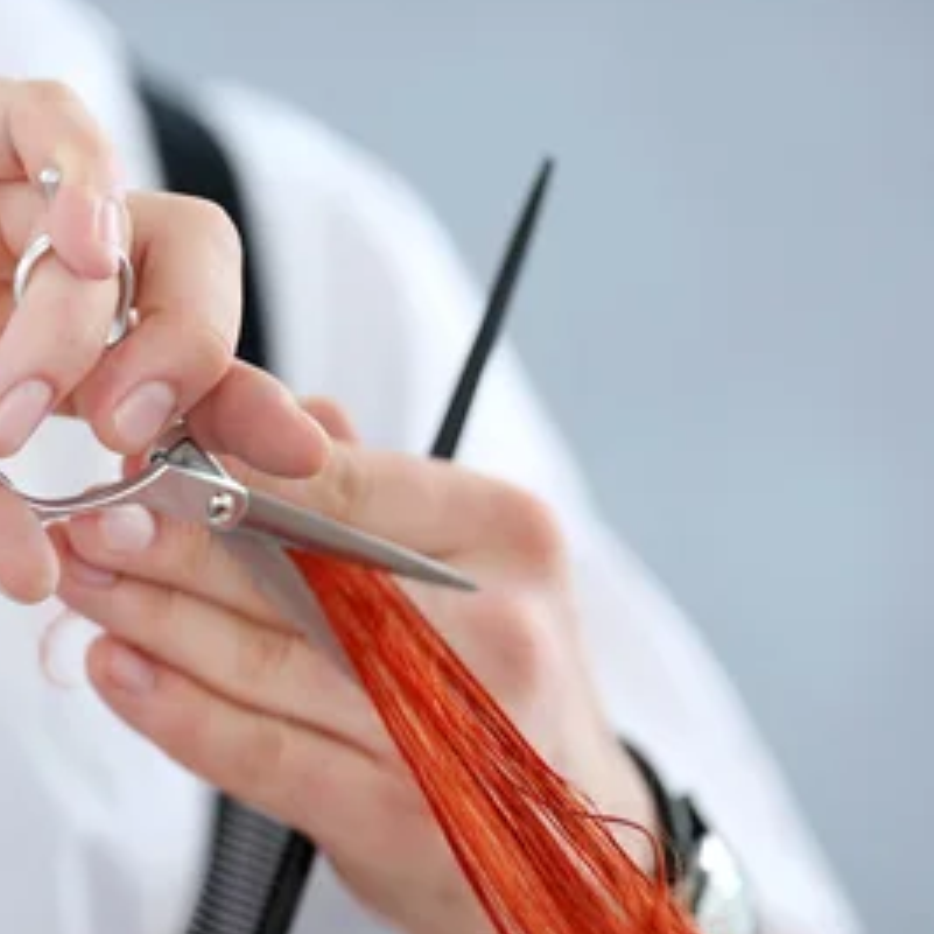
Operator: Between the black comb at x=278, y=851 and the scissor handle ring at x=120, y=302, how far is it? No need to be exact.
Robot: 17 centimeters
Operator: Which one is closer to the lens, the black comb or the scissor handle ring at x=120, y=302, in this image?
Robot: the scissor handle ring
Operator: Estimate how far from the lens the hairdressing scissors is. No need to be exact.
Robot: 65 centimeters
